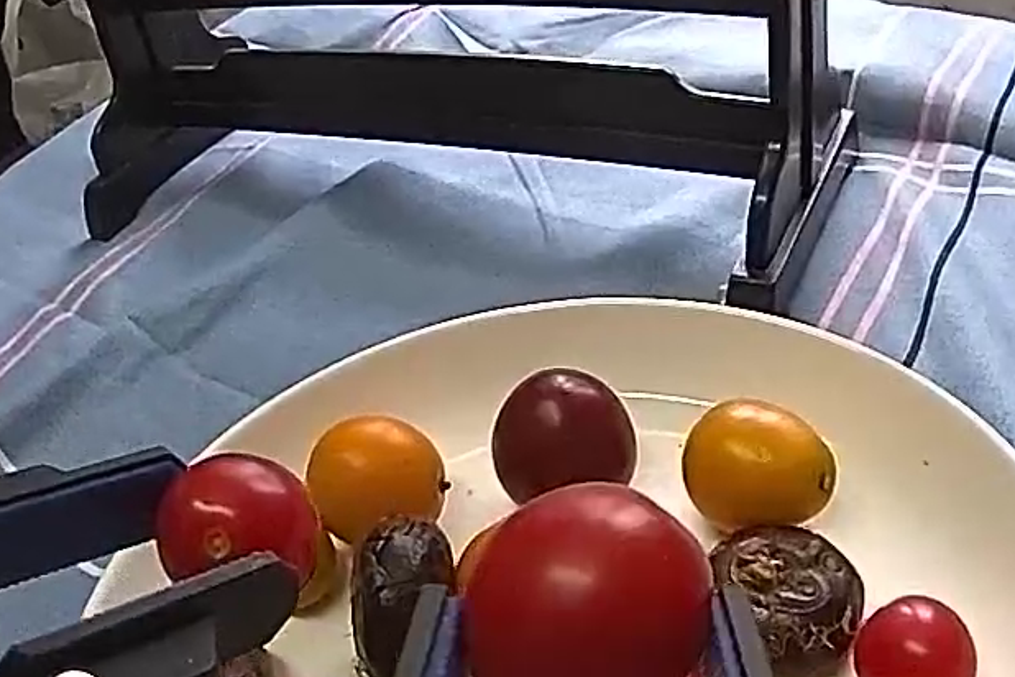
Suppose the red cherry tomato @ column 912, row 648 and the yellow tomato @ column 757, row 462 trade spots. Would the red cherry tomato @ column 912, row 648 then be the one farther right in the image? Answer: No.
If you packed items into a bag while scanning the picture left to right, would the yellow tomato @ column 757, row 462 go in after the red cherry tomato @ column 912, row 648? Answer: No.
